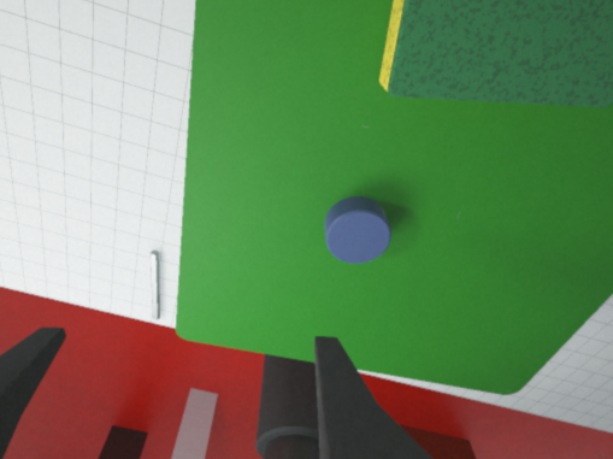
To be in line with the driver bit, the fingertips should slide 75 millimeters to the left.
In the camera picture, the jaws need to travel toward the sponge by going up.
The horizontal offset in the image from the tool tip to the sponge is 125 millimeters to the right.
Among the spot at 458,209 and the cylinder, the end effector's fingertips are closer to the cylinder.
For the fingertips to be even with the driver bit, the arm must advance 150 millimeters.
